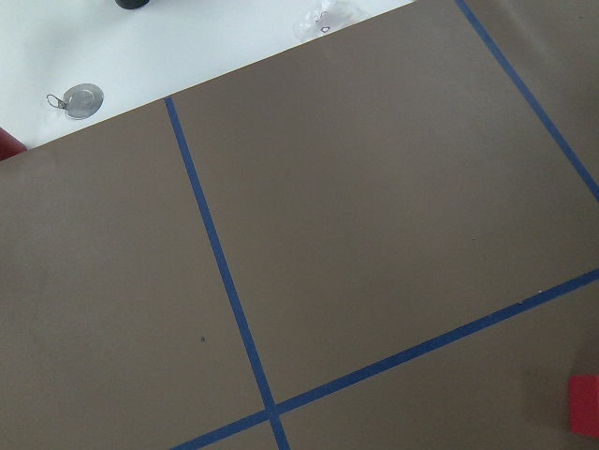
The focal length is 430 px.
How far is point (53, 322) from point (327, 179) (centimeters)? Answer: around 34.2 centimeters
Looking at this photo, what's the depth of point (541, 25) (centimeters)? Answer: around 54.0 centimeters
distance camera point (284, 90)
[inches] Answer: around 21.4 inches
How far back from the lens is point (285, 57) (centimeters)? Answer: around 56.0 centimeters
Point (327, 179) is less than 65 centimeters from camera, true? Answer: yes
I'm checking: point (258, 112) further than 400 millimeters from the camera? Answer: yes
